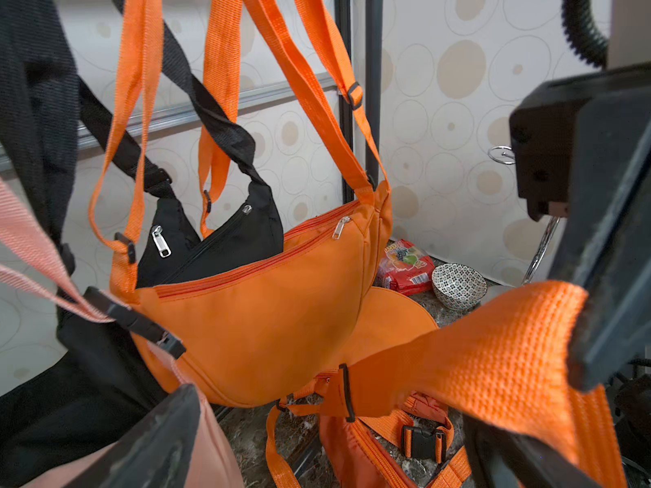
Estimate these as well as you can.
the orange strap at x=138, y=73 camera range = 17 cm
the orange strap at x=138, y=73 lateral side = left
Aim at the orange strap at x=138, y=73 image vertical direction = up
